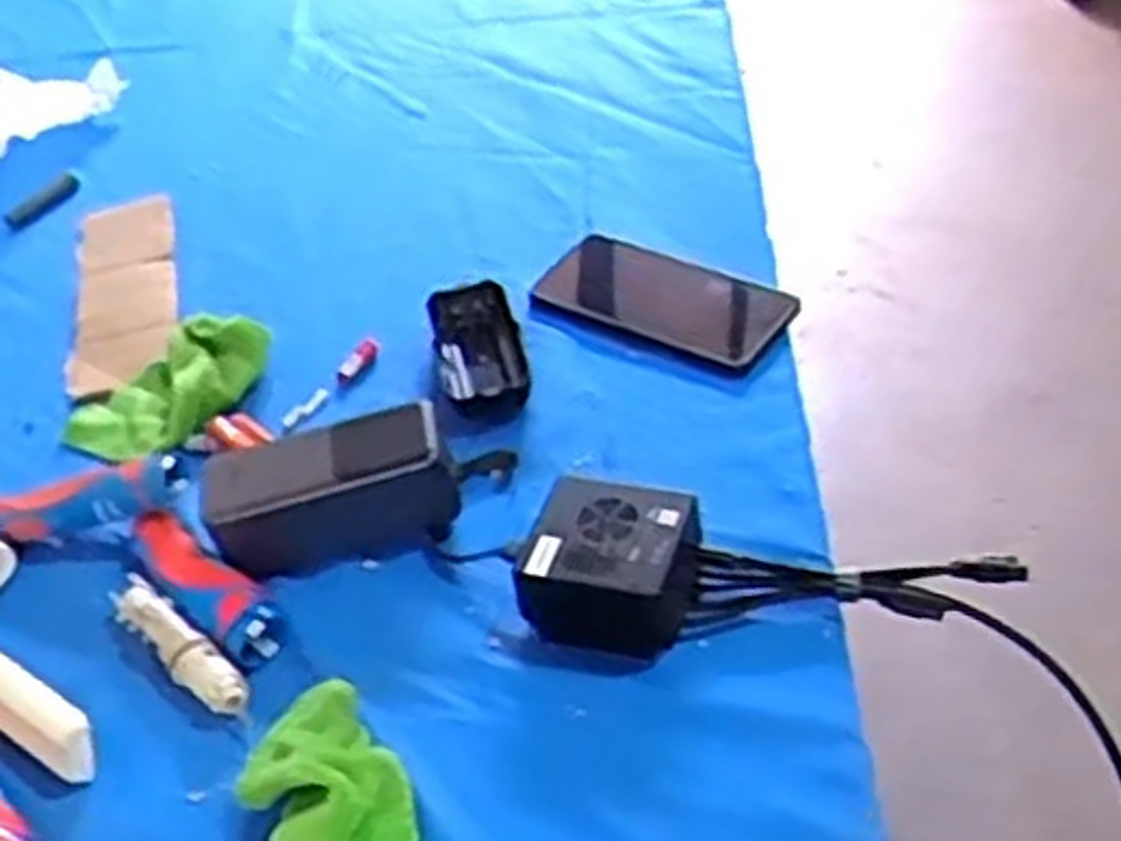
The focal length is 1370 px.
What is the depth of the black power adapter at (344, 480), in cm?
74.1
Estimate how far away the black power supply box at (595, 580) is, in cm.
69.1
